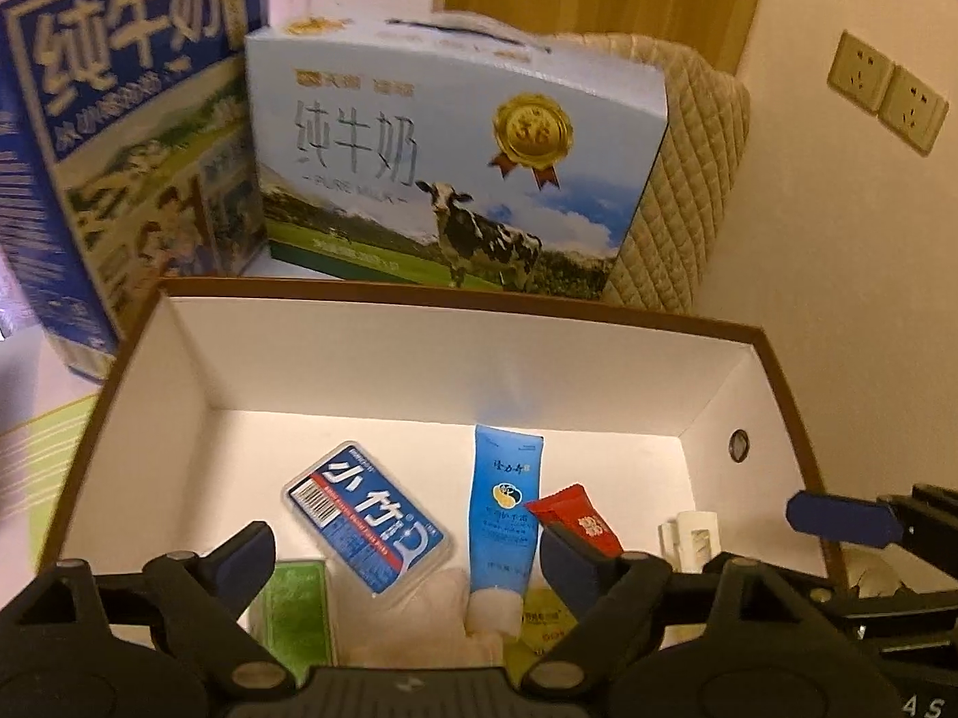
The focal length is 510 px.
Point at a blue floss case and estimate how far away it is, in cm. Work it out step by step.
Pixel: (365, 517)
Endpoints: (312, 466), (420, 577)
Apparent span = √((420 − 312)² + (577 − 466)²) = 155 px
Actual span ≈ 8.4 cm
Distance from the camera = focal length × actual span / apparent span = 510 × 8.4 / 155 = 27.6 cm
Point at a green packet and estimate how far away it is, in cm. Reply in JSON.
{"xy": [293, 609], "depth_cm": 20.8}
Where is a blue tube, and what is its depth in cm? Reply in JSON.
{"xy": [505, 506], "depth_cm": 29.0}
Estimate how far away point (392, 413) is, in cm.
32.6
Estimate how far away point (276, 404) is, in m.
0.324
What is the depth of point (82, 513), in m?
0.177
